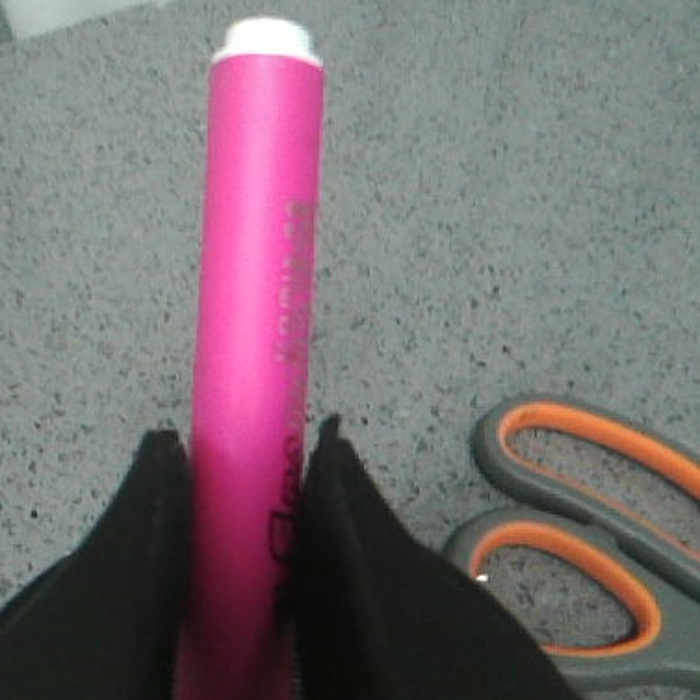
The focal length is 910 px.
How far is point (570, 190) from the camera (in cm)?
32.8
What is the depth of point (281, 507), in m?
0.10
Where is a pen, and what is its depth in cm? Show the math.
Position in the image: (234, 665)
Edge pixels: (195, 370), (305, 375)
Apparent size = √((305 − 195)² + (375 − 370)²) = 110 px
Actual size ≈ 1.2 cm
Distance from the camera = focal length × actual size / apparent size = 910 × 1.2 / 110 = 9.9 cm
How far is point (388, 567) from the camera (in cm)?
8.3
